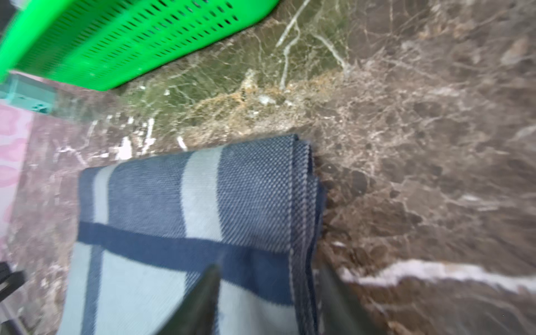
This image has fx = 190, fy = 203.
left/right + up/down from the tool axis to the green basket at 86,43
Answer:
Needs 6.2 in to the left and 4.2 in up to point at the green basket at 86,43.
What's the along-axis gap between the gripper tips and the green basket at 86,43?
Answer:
Around 5.0 in to go.
